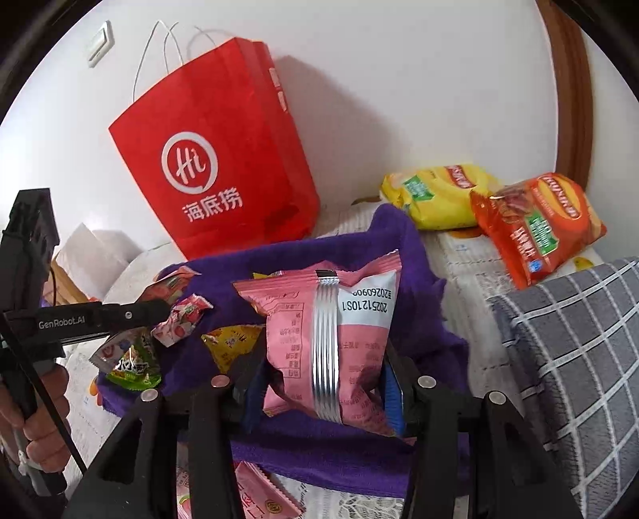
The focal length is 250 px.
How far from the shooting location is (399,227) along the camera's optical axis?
0.738ft

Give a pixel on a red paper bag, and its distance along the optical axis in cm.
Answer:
(224, 159), 24.0 cm

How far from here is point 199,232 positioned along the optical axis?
32.0 cm

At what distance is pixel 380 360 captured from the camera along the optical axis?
3.49 inches

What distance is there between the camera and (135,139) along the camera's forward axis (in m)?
0.21

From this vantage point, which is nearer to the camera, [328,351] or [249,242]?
[328,351]

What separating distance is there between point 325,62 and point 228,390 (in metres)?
0.37

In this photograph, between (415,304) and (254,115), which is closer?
(415,304)

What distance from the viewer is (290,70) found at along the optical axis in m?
0.26

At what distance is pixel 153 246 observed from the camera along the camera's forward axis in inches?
19.75

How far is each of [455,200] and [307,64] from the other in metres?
0.27

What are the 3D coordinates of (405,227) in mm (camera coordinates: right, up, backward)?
(75, 41, -218)

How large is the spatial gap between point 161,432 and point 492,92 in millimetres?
474

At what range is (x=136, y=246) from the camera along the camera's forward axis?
50.9 cm

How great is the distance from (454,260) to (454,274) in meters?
0.02

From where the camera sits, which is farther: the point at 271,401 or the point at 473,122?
the point at 473,122

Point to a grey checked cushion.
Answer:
(578, 339)

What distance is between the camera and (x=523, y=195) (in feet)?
0.60

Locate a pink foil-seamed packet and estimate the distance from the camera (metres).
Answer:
[319,311], 0.092 metres

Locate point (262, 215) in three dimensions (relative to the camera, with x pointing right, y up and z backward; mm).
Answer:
(-76, 70, -294)
